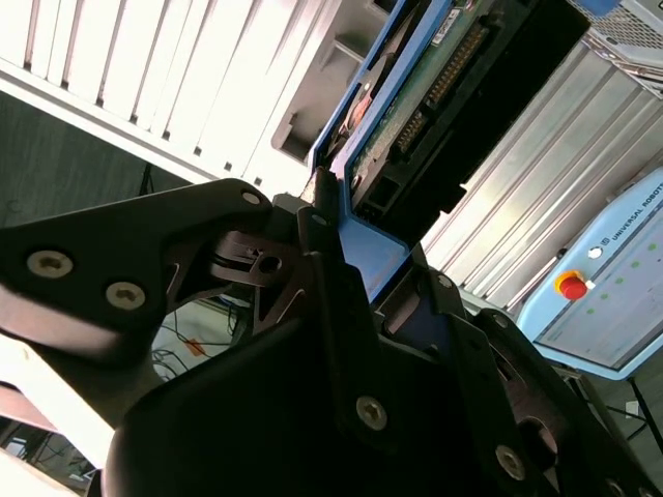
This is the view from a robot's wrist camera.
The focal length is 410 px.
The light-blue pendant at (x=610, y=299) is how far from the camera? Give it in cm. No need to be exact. Somewhere near 54 cm.
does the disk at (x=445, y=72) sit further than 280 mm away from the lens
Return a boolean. False
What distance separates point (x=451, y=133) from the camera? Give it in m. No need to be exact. I'd say 0.12 m.
